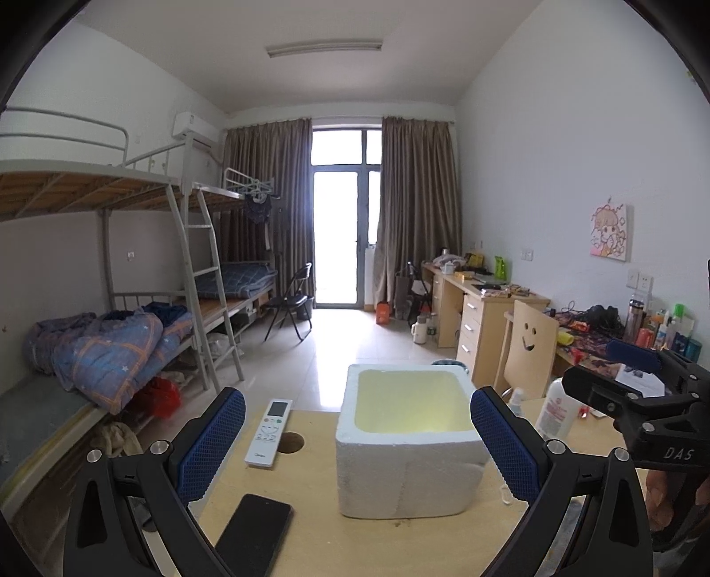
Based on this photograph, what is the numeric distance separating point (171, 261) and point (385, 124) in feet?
10.461

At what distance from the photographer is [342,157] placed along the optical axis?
3386mm

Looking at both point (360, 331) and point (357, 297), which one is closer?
point (360, 331)

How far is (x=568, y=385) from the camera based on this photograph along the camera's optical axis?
4.57 inches

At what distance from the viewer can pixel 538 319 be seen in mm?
929

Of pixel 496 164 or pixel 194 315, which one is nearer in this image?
pixel 194 315

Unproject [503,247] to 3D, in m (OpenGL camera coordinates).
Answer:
(1.382, 0.582, -2.274)

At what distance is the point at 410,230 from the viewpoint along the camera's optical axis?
3.449 meters

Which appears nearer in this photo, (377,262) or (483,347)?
(483,347)

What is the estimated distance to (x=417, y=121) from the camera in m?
3.055

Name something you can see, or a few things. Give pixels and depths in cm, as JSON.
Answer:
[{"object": "white foam box", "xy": [408, 480], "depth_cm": 25.9}, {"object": "wooden table", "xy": [311, 511], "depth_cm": 30.2}, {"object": "white lotion bottle", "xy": [559, 413], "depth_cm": 34.6}, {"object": "remote control", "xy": [270, 433], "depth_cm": 43.6}, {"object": "black phone", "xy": [253, 533], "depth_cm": 24.2}]

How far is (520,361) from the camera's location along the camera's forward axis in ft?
3.496

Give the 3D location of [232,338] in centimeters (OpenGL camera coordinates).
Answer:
(-91.9, -21.6, -186.7)

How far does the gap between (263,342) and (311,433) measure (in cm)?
239.2

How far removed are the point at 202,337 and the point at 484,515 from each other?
1.666 m

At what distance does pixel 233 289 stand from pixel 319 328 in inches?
42.61

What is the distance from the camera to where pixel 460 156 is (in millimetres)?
3122

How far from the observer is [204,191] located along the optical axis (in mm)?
1658
